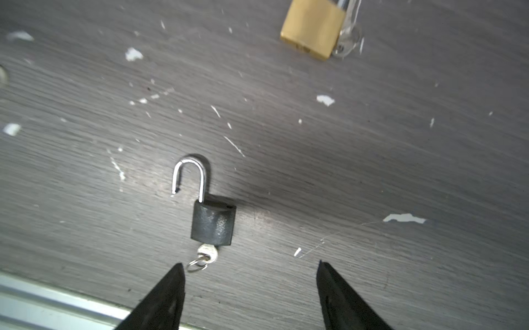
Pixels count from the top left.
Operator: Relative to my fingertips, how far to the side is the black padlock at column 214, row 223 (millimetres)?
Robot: 27 millimetres to the left to line up with the black padlock at column 214, row 223.
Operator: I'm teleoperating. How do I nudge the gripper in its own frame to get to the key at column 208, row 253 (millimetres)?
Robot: The TCP reaches the key at column 208, row 253 after a tool-frame translation of 34 millimetres to the left, 36 millimetres down and 41 millimetres forward.
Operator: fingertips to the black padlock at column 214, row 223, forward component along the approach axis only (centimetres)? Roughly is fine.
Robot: That'd be 4 centimetres.
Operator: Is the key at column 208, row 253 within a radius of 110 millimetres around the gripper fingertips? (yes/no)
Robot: yes
